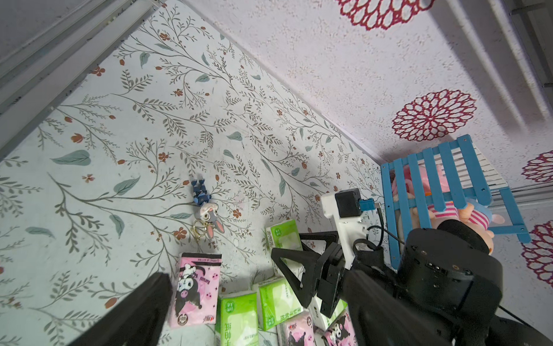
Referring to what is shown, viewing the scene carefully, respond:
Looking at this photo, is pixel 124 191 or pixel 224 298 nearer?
pixel 124 191

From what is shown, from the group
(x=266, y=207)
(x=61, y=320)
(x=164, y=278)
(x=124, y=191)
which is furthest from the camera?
(x=266, y=207)

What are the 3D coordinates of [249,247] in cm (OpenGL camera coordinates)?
(-4.6, -11.4, -31.5)

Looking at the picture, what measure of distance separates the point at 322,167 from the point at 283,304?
11.84 inches

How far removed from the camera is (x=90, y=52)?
10.24 inches

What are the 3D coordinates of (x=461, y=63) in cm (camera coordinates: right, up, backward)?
(38.8, 21.7, -43.8)

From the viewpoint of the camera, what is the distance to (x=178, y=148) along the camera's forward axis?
0.952ft

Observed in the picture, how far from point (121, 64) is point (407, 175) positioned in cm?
72.0

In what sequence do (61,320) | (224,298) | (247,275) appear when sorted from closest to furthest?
(61,320), (224,298), (247,275)

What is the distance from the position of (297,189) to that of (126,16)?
42.2 cm

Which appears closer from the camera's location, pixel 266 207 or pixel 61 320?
pixel 61 320

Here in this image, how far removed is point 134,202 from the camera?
0.233m

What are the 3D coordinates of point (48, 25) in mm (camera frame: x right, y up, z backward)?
(-314, 191, -242)

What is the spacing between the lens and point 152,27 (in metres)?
0.323

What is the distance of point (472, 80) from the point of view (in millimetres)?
465

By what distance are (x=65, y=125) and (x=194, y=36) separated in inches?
10.48

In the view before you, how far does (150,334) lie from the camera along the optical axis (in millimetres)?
71

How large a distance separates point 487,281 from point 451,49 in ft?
1.448

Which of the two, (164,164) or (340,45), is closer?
(164,164)

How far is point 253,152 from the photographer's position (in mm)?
378

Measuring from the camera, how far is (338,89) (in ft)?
1.760

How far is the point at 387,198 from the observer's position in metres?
0.618

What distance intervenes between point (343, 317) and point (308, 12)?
553mm
